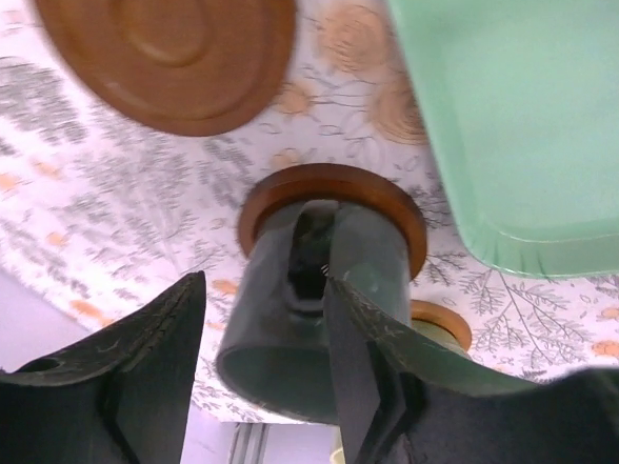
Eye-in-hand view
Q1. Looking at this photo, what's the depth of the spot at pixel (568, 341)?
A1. 12.5 in

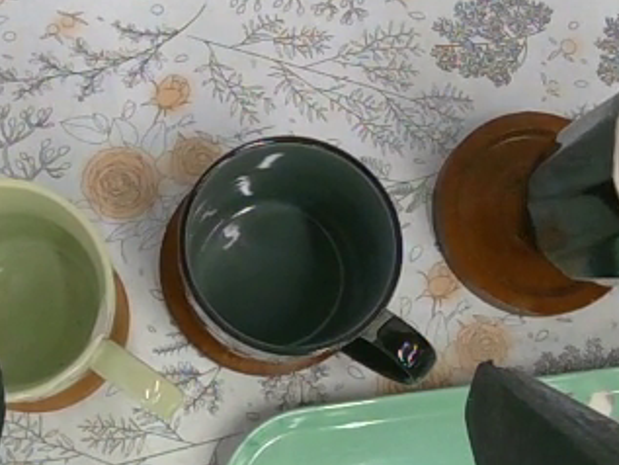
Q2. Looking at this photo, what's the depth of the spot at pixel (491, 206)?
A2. 17.6 in

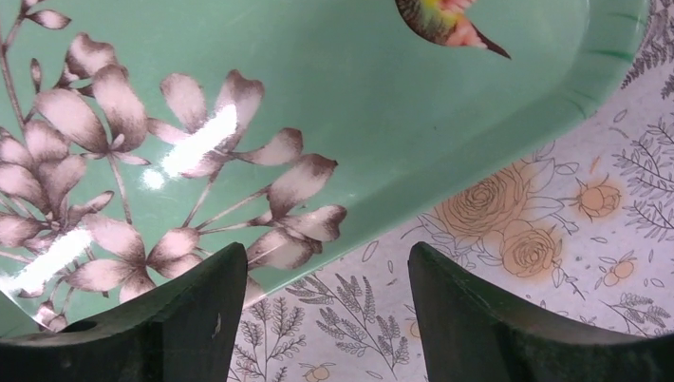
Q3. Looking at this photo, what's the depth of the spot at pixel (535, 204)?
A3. 7.6 in

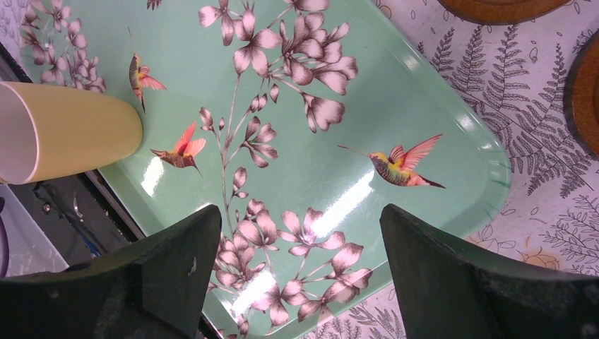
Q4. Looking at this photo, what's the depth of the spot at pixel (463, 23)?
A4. 8.1 in

